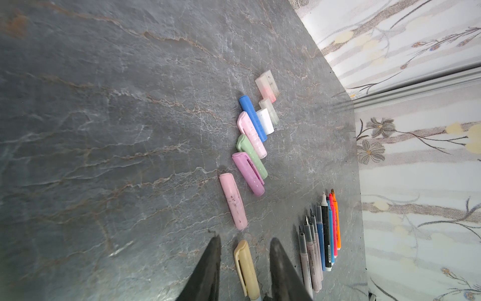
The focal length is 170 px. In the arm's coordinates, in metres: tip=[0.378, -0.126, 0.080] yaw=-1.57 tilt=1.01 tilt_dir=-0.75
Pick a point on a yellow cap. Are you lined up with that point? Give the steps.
Yellow cap: pixel (245, 265)
Going straight down, the gripper lands at: (187, 226)
Gap right in the image ~ 0.063 m
Gap up in the image ~ -0.044 m
Image right, in the arm's axes = (cos(yaw), sin(yaw)) = (cos(-1.57), sin(-1.57)) = (0.001, -1.000)
Image up, in the arm's axes = (-sin(yaw), cos(yaw)) = (1.000, 0.001)
Move = gap right * image right + gap up * image up = 0.063 * (0.001, -1.000) + (-0.044) * (1.000, 0.001) = (-0.044, -0.063) m
New position = tip + move = (0.378, -0.126) + (-0.044, -0.063) = (0.334, -0.189) m
Distance to move = sqrt((-0.044)**2 + (-0.063)**2) = 0.077 m
Lined up (within 0.02 m)? 0.077 >= 0.02, so no
